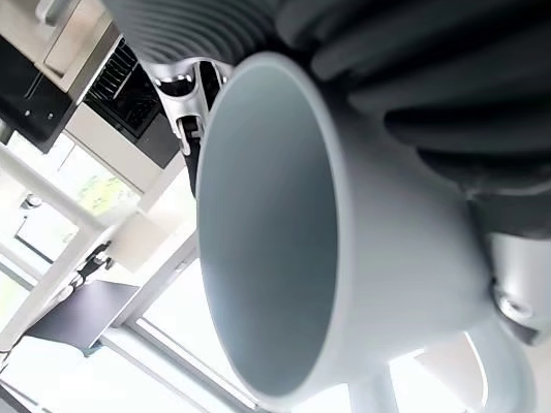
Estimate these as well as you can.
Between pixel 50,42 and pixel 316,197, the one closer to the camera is pixel 316,197.
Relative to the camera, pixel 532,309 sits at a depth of 7.3 cm.
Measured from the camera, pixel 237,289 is 12.3 cm away.
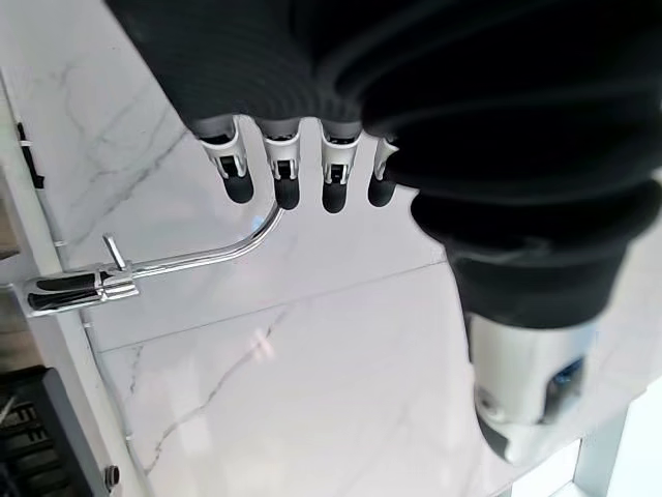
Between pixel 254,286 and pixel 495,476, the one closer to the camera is pixel 254,286.
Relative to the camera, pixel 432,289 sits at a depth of 76.2 cm.
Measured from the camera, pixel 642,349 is 131.7 cm away.
